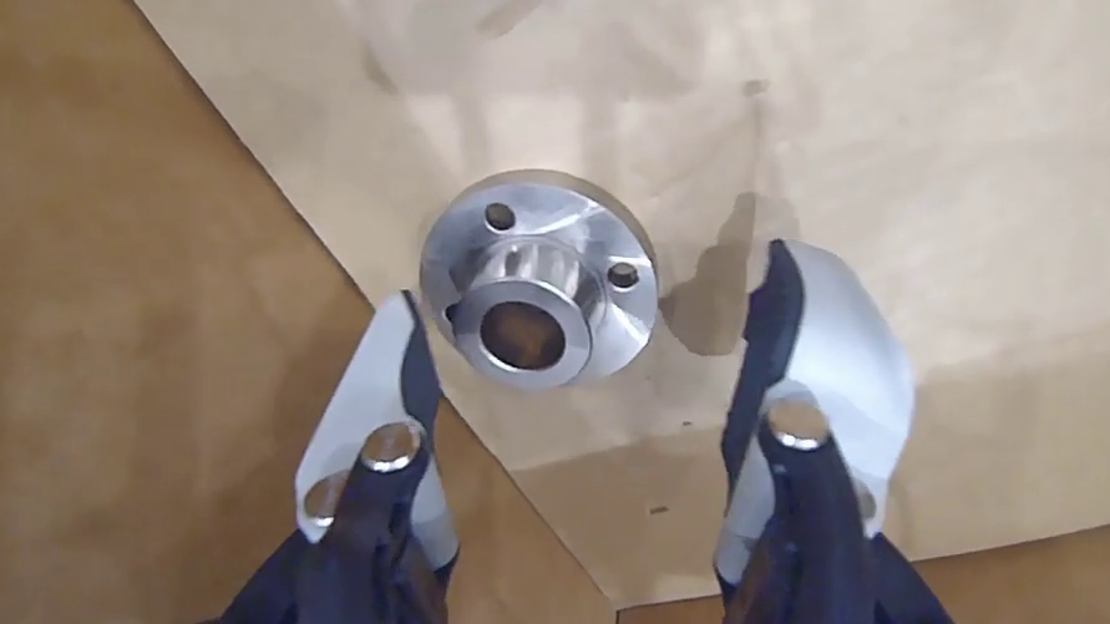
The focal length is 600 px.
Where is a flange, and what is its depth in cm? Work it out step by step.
Pixel: (537, 294)
Edges: (516, 172), (559, 386)
Size in pixels = sqrt((559 - 516)^2 + (386 - 172)^2) = 218 px
Physical size ≈ 4.6 cm
Depth = focal length * physical size / size in pixels = 600 * 4.6 / 218 = 12.7 cm
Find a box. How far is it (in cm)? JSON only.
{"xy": [19, 258], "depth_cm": 8.7}
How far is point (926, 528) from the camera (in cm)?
17.7
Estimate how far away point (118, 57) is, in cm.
11.3
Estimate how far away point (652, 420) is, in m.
0.164
